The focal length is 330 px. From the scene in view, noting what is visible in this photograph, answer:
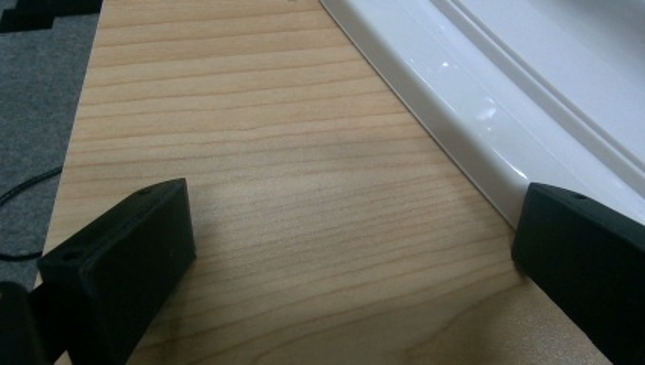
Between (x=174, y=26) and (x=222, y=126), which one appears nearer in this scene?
(x=222, y=126)

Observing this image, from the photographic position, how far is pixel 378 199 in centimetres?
11.2

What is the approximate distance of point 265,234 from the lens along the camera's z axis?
10.6 cm

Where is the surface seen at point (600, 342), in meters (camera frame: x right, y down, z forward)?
(0.054, 0.031, 0.064)

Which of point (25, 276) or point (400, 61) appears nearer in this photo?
point (400, 61)

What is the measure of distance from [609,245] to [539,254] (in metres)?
0.019

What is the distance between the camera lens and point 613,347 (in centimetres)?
6.2

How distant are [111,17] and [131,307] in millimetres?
137

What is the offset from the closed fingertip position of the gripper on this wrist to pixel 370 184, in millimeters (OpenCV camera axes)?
(7, -7, 1)

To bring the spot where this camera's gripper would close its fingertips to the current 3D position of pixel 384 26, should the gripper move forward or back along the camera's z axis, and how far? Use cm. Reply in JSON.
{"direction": "forward", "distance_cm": 2.2}

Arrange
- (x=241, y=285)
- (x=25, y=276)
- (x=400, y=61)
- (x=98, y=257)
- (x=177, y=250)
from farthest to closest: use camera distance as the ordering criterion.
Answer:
(x=25, y=276) → (x=400, y=61) → (x=241, y=285) → (x=177, y=250) → (x=98, y=257)

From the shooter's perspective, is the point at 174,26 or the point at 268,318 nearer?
the point at 268,318

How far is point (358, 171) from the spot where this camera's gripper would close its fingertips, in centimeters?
1.2

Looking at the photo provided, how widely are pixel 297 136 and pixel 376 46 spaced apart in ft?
0.165

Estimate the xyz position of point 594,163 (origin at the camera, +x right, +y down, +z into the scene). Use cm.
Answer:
(8.9, -0.6, 10.8)

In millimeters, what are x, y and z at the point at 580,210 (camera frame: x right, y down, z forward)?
(53, 6, 68)

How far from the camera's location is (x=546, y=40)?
0.133 m

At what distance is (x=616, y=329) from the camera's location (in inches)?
2.43

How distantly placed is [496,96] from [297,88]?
0.240 ft

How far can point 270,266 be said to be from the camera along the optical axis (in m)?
0.102

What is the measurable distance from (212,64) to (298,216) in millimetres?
72

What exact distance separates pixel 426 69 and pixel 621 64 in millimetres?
77

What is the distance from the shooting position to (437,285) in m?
0.101

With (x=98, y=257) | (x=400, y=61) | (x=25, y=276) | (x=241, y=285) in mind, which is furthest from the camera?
(x=25, y=276)

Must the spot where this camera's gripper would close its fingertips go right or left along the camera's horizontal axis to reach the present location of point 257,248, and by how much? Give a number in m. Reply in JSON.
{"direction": "left", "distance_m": 0.030}

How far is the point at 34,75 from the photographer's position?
84.9 centimetres

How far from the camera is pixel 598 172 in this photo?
10.5 cm
